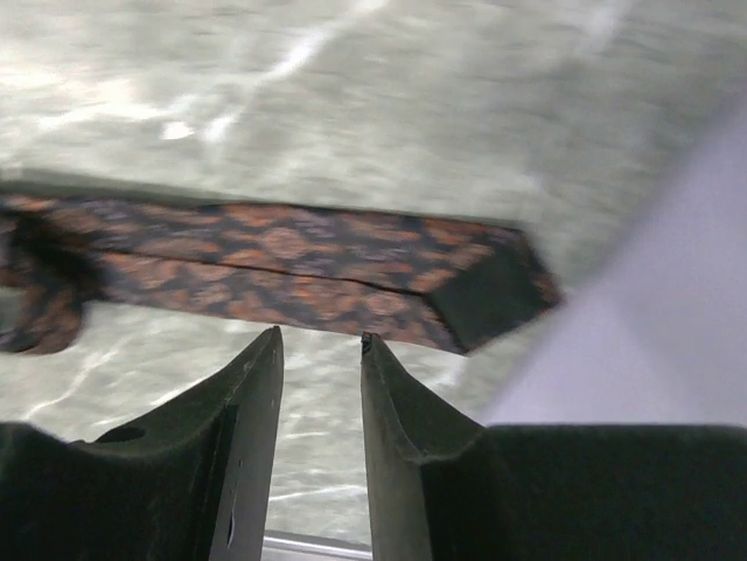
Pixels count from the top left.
the strip forward distance from tips along the tool axis (centimetres): 7
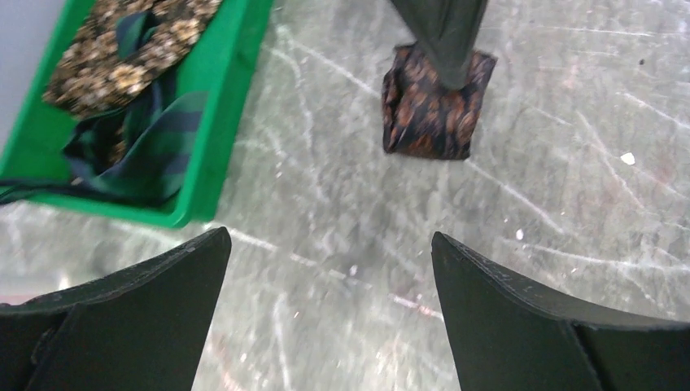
the green divided box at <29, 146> forward distance from tips along the tool axis (centimetres): 20
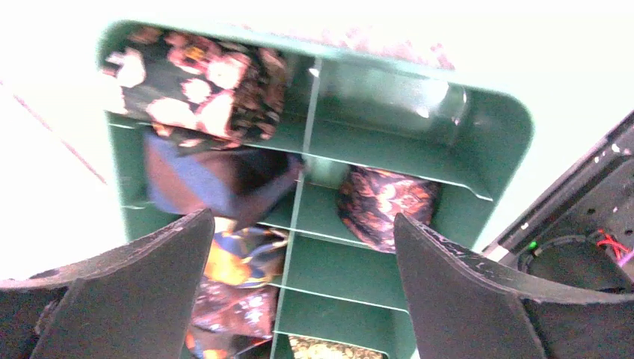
the green divided box at <373, 115> forward distance from tips along the tool axis (centimetres): 12
